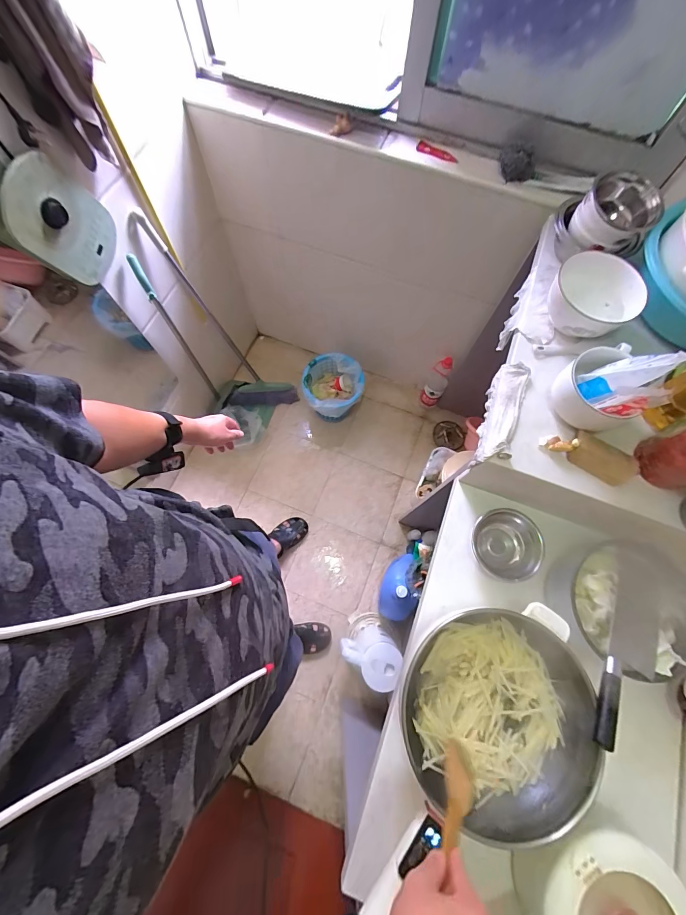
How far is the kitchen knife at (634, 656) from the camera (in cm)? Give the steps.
Opposite edges: (639, 554), (612, 752)
Physical size across the view ≈ 31.7 cm
Size in the image = √((639 - 612)² + (752 - 554)²) = 200 px
Focal length ≈ 350 px
Depth = focal length × physical size / size in the image = 350 × 31.7 / 200 = 55.5 cm
